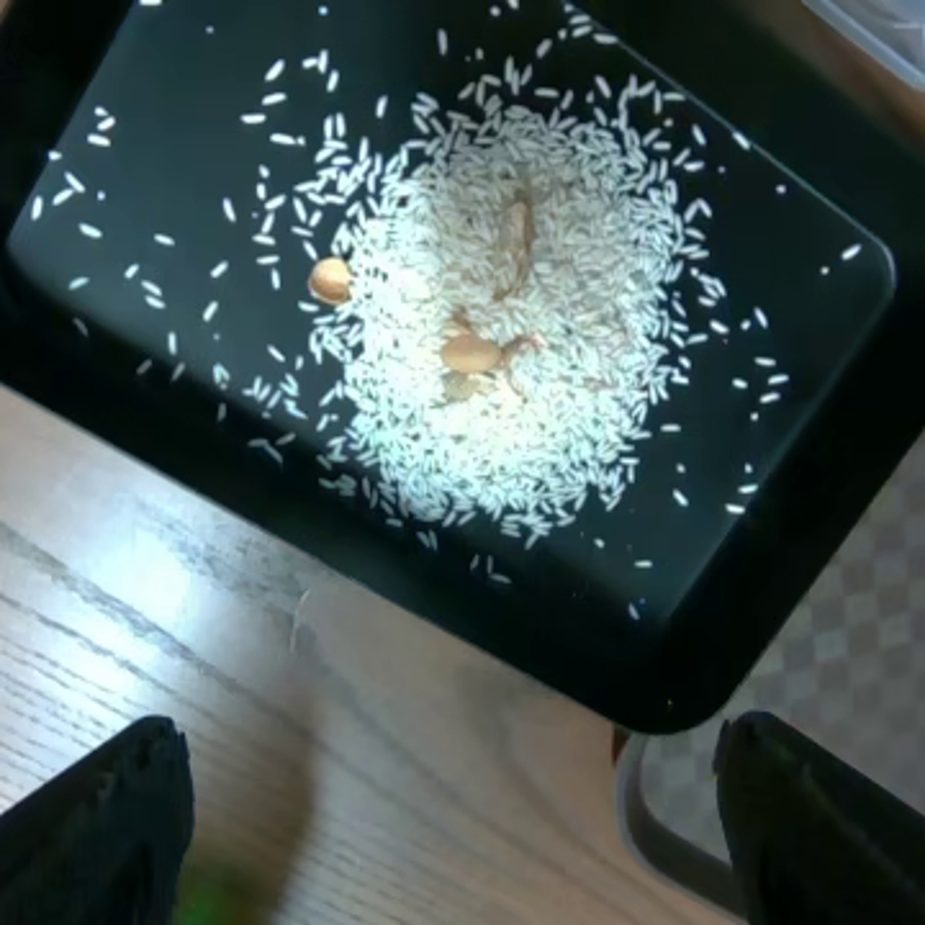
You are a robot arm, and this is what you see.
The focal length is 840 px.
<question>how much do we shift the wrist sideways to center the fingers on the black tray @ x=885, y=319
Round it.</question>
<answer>6 in to the right</answer>
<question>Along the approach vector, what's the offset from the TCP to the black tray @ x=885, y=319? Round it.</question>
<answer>about 8 in</answer>
